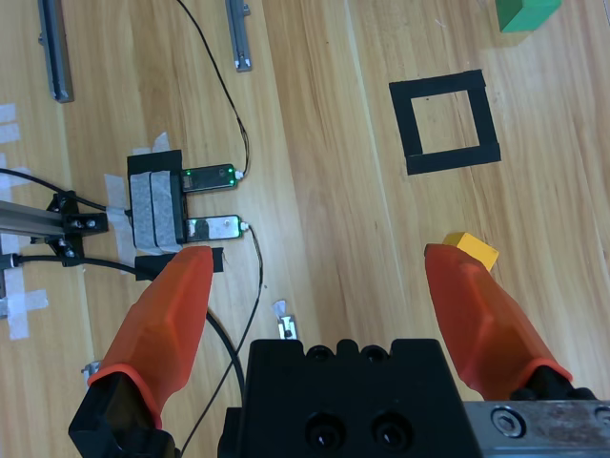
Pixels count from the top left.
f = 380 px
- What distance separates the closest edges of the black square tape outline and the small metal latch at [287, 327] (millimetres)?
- 189 millimeters
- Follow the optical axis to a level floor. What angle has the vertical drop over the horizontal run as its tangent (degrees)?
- 84°
